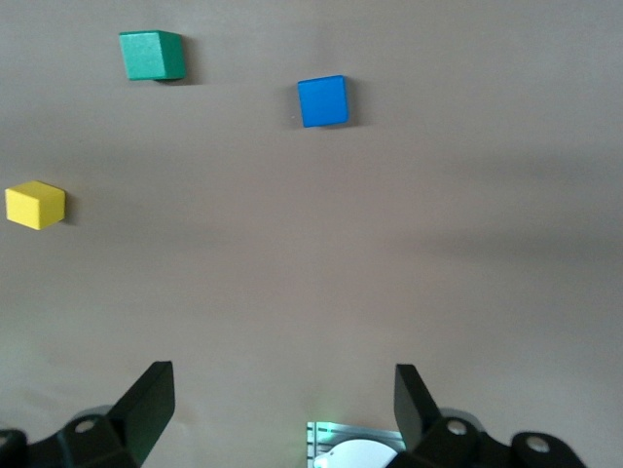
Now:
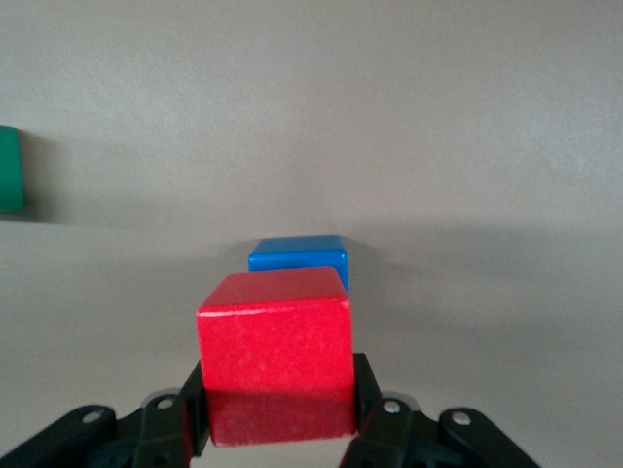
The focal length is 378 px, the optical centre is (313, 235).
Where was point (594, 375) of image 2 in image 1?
[489, 147]
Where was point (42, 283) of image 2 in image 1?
[197, 117]
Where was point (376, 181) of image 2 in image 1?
[361, 43]
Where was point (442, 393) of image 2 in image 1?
[405, 162]
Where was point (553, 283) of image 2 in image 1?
[463, 93]
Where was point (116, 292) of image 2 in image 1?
[233, 118]
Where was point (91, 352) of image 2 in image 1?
[224, 152]
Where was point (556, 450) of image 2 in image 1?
[469, 192]
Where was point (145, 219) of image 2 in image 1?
[244, 77]
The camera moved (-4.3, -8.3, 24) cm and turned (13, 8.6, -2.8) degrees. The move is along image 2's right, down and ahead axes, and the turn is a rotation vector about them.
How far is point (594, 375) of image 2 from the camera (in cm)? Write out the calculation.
Same point in image 1: (489, 147)
Lens distortion: small
Without the rotation = (489, 147) rotated by (-13, -8.6, 2.8) degrees = (422, 243)
Shift in x = 422 - 594 = -172 px
Pixels from centre = 422 - 313 = 109 px
Depth = (focal length × move right - pixels from centre × move ahead) / shift = (378 × (-4.3) - 109 × 24) / (-172) = (-1625.4 - 2616) / (-172) = -4241.4 / (-172) = 24.7 cm
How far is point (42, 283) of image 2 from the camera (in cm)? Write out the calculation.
Same point in image 1: (197, 117)
Lens distortion: small
Without the rotation = (197, 117) rotated by (-13, -8.6, 2.8) degrees = (142, 196)
Shift in x = 142 - 42 = 100 px
Pixels from centre = 142 - 313 = -171 px
Depth = (focal length × move right - pixels from centre × move ahead) / shift = (378 × (-4.3) - (-171) × 24) / 100 = (-1625.4 - (-4104)) / 100 = 2478.6 / 100 = 24.8 cm
